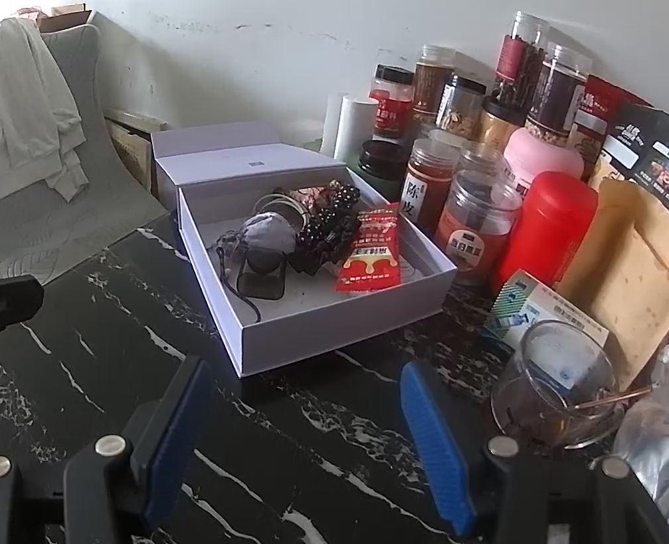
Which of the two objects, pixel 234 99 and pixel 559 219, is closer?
pixel 559 219

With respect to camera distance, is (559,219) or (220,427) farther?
(559,219)

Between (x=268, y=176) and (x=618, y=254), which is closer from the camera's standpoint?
(x=618, y=254)

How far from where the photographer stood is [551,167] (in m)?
0.43

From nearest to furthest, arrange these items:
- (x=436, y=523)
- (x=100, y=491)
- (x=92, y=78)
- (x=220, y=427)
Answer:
(x=100, y=491)
(x=436, y=523)
(x=220, y=427)
(x=92, y=78)

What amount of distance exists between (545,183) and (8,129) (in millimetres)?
1042

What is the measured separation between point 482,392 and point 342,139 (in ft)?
1.32

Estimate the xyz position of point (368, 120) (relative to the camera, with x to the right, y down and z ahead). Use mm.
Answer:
(51, -219, 563)

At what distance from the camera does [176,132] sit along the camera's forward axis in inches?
25.19

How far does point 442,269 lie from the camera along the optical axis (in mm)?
421

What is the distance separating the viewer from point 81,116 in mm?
854

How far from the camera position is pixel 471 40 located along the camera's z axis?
534mm

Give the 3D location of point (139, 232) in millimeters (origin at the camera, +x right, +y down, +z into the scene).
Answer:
(-237, -47, 457)

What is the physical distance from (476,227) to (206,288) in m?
0.29

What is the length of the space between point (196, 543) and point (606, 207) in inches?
17.34

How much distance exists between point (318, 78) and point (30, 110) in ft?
2.27

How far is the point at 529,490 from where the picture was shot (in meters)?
0.07

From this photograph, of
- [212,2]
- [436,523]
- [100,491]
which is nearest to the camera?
[100,491]

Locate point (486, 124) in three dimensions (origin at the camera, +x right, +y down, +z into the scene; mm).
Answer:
(221, -208, 530)

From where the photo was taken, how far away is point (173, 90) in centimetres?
89.1

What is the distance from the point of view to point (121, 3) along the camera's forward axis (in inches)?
32.36

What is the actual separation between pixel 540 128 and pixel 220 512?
20.27 inches

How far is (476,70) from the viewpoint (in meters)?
0.56
